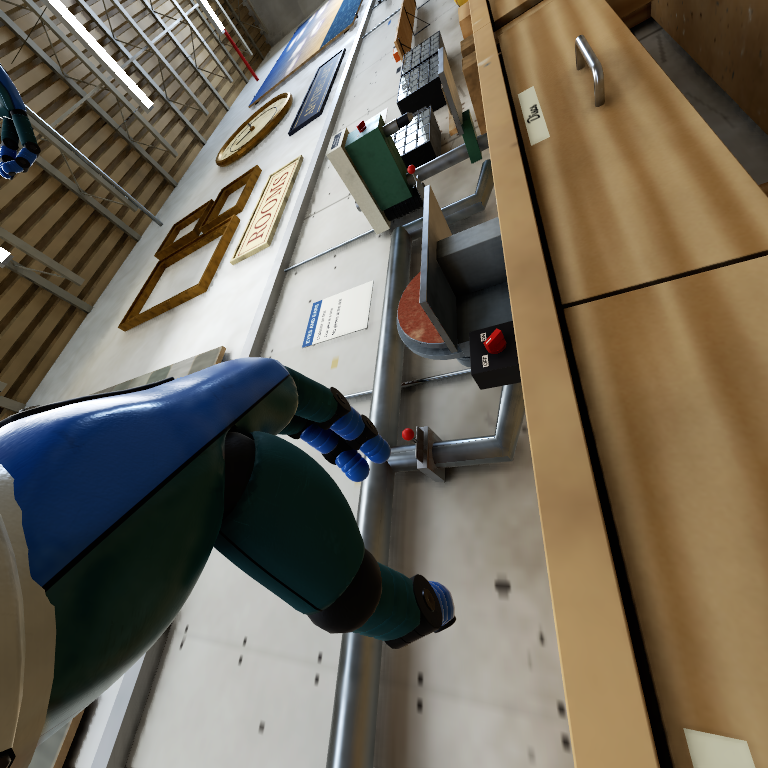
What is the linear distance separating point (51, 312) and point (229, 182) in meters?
2.673

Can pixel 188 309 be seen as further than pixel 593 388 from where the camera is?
Yes

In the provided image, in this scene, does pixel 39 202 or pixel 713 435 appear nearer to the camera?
pixel 713 435

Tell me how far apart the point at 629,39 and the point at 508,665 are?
3.581 feet

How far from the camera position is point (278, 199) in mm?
2948

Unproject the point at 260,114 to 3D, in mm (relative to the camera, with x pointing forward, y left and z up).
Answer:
(5139, 1813, 3956)

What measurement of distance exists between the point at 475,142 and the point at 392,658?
184.6cm

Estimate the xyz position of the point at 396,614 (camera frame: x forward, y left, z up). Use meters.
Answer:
(0.101, -0.004, -0.066)

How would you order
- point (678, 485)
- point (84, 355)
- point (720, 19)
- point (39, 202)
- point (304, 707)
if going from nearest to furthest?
point (678, 485) < point (304, 707) < point (720, 19) < point (84, 355) < point (39, 202)

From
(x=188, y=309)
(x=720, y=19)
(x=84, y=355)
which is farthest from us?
(x=84, y=355)

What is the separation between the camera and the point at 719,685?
164 mm

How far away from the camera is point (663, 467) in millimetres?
215

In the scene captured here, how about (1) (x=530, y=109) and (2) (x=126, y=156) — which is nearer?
(1) (x=530, y=109)

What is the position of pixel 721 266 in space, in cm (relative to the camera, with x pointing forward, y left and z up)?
(26.0, -25.1, 8.7)

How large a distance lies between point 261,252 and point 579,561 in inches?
112.05

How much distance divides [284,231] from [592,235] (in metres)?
2.650

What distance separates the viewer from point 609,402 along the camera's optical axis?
248 mm

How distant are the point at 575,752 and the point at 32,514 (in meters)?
0.242

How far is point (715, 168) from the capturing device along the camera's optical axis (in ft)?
0.975

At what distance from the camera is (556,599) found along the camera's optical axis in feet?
0.651

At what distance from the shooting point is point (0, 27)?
437.6cm

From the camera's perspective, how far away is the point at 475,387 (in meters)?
1.133

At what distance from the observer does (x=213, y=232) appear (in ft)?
10.942
